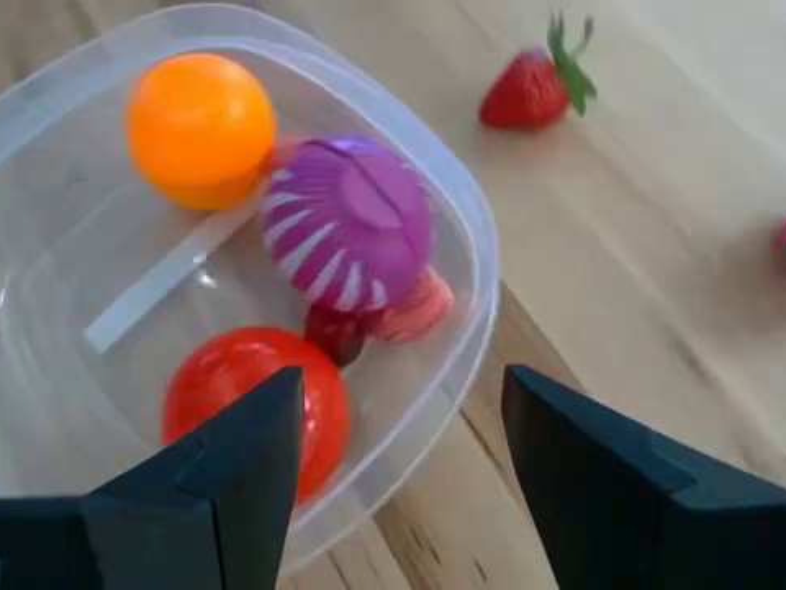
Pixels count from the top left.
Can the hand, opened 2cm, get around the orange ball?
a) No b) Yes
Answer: a
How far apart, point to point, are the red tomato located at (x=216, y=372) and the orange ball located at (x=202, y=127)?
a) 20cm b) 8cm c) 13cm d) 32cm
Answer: b
